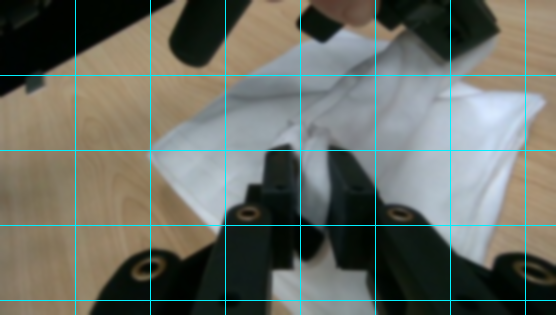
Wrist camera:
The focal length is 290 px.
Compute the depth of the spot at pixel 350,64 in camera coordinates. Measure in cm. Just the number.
22.3
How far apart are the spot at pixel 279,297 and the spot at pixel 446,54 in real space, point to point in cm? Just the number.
13.8
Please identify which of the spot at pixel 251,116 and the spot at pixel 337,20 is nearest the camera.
spot at pixel 337,20
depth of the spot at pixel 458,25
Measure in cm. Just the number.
12.2
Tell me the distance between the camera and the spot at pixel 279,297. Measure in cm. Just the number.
13.6
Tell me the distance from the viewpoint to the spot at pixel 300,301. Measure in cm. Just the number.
13.5
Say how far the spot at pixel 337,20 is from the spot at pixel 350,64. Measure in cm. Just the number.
13.8
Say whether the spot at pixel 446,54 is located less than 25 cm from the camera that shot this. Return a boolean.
true
